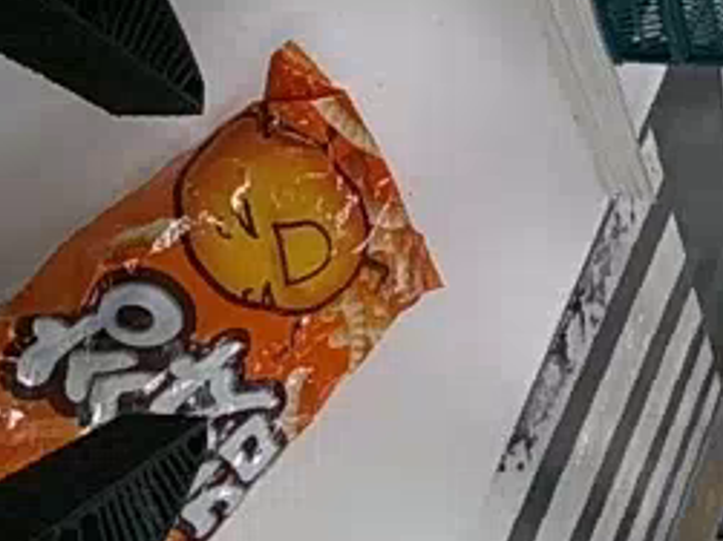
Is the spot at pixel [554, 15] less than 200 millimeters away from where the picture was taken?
no
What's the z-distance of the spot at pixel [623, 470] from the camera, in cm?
374.2
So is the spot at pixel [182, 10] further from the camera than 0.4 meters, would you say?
no
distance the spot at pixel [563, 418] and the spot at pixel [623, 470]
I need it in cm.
135.6
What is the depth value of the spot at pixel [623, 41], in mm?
520
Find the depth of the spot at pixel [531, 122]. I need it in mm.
489
